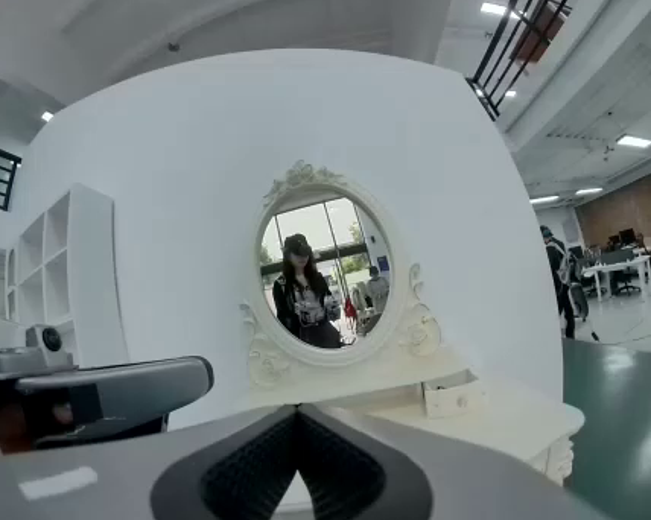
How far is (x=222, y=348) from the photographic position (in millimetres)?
741

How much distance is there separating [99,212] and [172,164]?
0.456 metres

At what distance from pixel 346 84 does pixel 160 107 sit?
100.1 cm

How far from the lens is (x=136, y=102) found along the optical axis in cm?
104.6

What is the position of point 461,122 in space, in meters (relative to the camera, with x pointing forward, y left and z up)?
(0.873, -0.588, 0.598)

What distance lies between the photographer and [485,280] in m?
0.741

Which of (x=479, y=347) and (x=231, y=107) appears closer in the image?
(x=479, y=347)

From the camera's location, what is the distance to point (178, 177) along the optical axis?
2.916ft

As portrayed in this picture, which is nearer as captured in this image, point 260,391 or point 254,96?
point 260,391

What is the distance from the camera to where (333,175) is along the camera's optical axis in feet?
2.595

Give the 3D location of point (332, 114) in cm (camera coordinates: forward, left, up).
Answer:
(87.4, -3.8, 58.9)

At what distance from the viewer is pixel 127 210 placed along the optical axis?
2.967 feet

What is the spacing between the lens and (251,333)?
73.5 centimetres

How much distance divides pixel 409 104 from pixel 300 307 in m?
0.949

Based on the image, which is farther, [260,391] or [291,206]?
[291,206]

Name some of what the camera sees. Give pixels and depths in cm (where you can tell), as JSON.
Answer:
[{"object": "small box drawer", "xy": [450, 394], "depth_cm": 49.6}, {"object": "mirror", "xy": [326, 269]}]

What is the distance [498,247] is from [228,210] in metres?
1.011

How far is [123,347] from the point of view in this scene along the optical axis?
0.795 m
